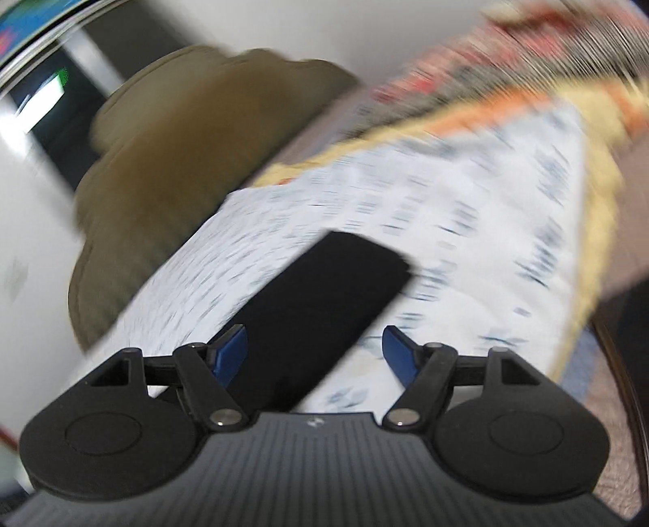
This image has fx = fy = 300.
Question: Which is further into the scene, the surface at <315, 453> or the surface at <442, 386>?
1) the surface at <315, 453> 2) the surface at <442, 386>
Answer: 2

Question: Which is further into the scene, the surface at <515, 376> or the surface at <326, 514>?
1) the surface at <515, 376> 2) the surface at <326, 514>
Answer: 1

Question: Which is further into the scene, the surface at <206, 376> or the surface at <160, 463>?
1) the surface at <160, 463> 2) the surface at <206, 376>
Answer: 2

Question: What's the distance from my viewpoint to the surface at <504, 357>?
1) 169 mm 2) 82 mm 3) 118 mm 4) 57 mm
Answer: 2

